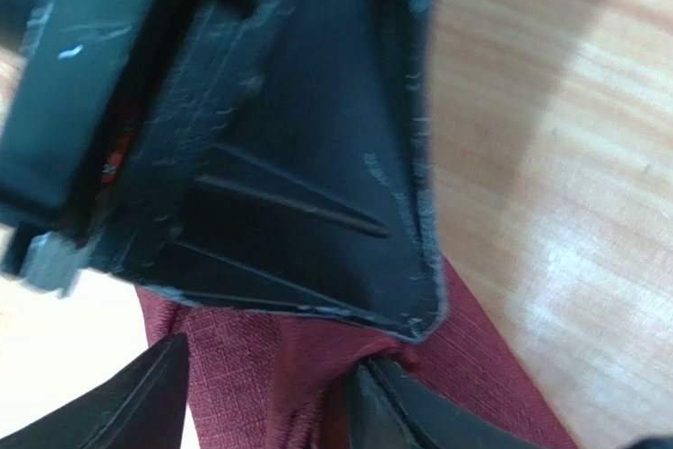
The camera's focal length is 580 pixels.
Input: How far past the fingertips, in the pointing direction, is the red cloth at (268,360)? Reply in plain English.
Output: The red cloth is 0.01m ahead.
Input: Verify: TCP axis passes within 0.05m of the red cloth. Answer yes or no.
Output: Yes.
